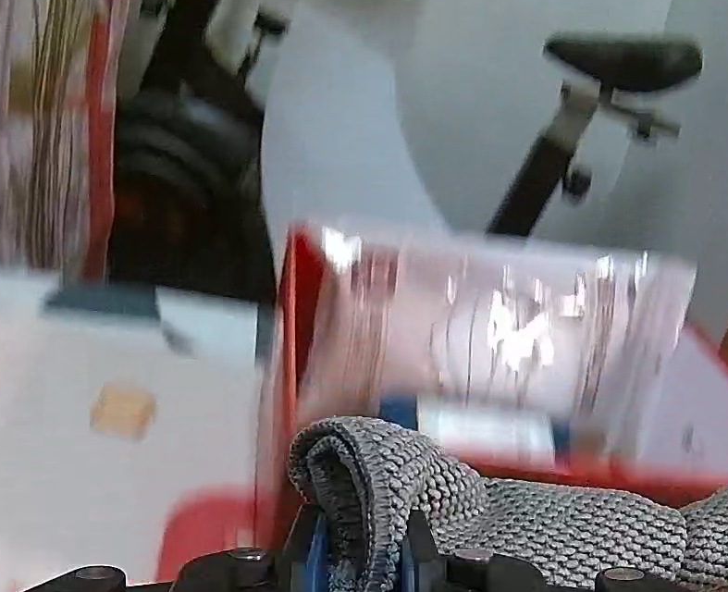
Input: Camera-to-point at <574, 11> range?
Output: 117.1 cm.
Input: Camera-to-point at <199, 360> range?
Output: 51.1 cm.
Input: Camera-to-point at <141, 425> range?
Output: 42.8 cm.
Input: Camera-to-point at <35, 281> range?
Output: 57.0 cm.
Input: Camera-to-point at <251, 288> range?
Output: 104.4 cm.
Input: Camera-to-point at <631, 121> range?
Output: 100.2 cm.
Input: i need the depth for the point at <538, 11>
Output: 117.3 cm.
